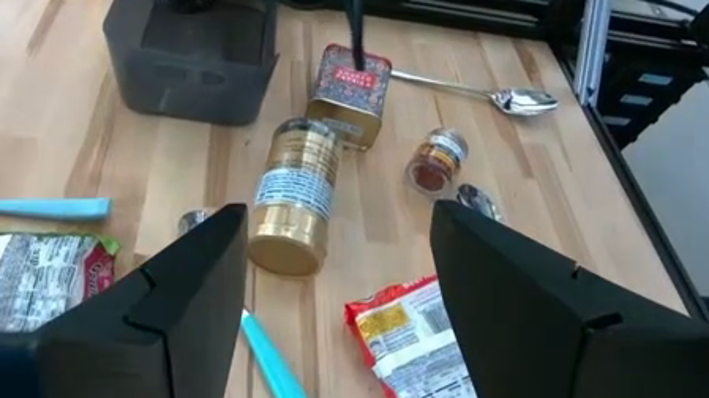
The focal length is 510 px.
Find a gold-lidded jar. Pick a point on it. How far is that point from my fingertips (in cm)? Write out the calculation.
Where the fingertips would meet: pixel (342, 221), depth ~ 11.0 cm
Gold-lidded jar: pixel (292, 212), depth ~ 34.5 cm
Ahead = object depth - fingertip depth = 34.5 - 11.0 = 23.5 cm
Right of the fingertips ~ -1.2 cm
Down from the fingertips ~ 3.5 cm
Straight-line distance = sqrt(ahead**2 + right**2 + down**2) = sqrt(23.5**2 + (-1.2)**2 + 3.5**2) = 23.8 cm
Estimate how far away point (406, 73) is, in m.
0.56
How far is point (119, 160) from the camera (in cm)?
41.2
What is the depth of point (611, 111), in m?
0.73
